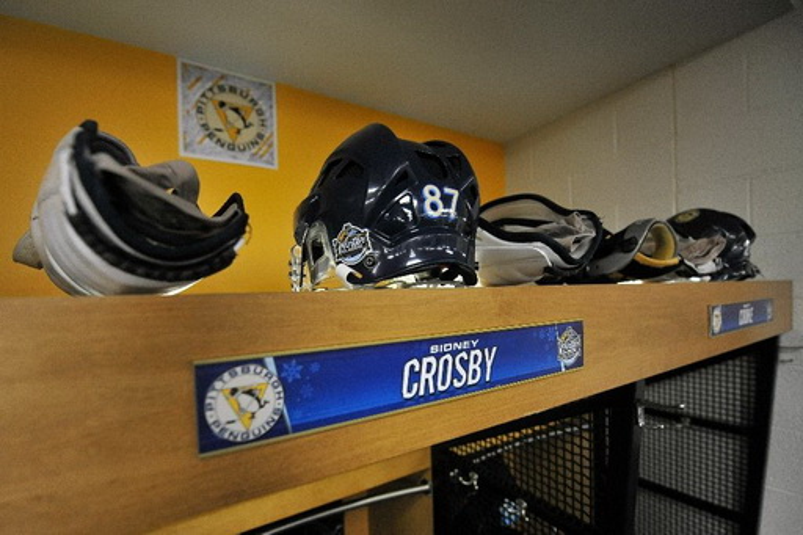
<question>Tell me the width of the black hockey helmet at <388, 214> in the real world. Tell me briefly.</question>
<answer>Roughly 8.2 inches.</answer>
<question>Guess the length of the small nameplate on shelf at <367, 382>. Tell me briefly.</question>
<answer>13.5 inches end to end.</answer>
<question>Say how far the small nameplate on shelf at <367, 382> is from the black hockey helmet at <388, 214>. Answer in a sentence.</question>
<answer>That's roughly 10.1 inches.</answer>
